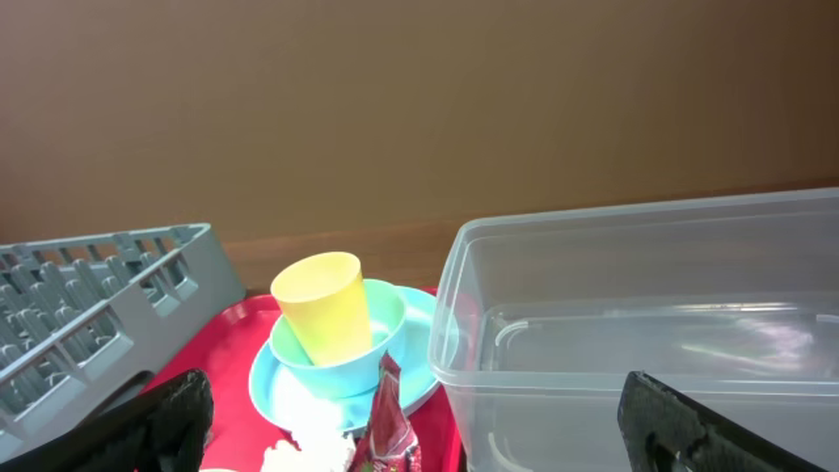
Vertical direction in the photo, the yellow cup to the pale blue bowl seen at (336, 380): down.
Best lateral move for the gripper to line up with the pale blue bowl seen at (336, 380): left.
From the yellow cup, the jaws are off to the right as seen in the photo.
